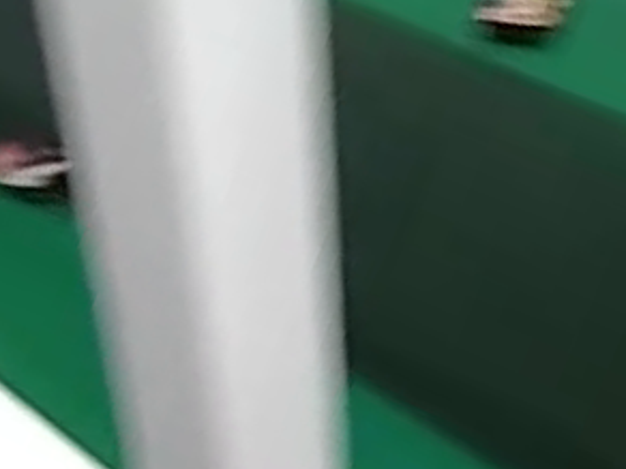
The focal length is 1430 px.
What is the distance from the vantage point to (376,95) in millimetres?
677

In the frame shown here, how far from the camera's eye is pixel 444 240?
681mm

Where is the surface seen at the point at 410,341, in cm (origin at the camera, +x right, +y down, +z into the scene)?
(4.5, 5.0, 67.9)

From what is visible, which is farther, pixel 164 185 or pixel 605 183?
pixel 605 183

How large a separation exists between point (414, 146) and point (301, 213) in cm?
35.6

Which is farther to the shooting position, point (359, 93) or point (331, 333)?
point (359, 93)

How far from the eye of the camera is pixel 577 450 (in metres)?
0.663

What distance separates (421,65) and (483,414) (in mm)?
165

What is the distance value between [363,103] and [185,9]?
0.410m

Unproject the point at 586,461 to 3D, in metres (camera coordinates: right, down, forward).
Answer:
(0.122, 0.102, 0.661)

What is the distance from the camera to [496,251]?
0.679 m

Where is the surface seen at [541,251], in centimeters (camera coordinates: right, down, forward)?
(10.5, 0.8, 67.6)

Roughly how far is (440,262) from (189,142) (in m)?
0.403

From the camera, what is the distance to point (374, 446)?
51.6 cm

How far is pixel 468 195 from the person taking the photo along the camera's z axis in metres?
0.680

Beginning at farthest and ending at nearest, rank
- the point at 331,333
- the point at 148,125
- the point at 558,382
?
the point at 558,382
the point at 331,333
the point at 148,125

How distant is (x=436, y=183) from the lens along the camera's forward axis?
680mm

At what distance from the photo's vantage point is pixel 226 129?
29.4 cm

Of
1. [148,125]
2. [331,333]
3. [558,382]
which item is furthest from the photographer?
[558,382]

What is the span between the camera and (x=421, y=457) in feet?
1.693

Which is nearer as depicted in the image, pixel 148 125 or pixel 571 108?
pixel 148 125

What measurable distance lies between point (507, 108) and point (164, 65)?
0.422 metres

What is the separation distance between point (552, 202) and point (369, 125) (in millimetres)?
92
